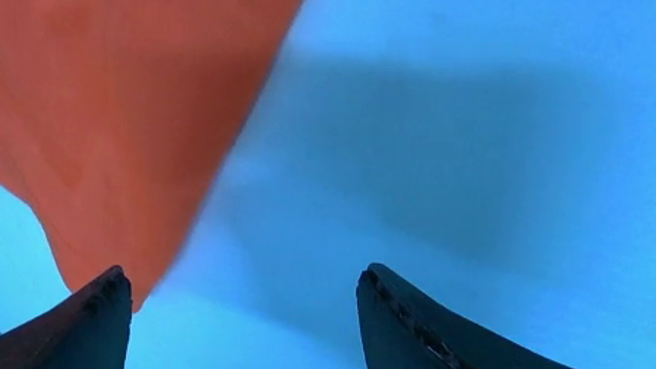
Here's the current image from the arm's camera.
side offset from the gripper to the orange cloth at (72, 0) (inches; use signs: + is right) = -2.0
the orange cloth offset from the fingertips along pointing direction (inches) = 3.0
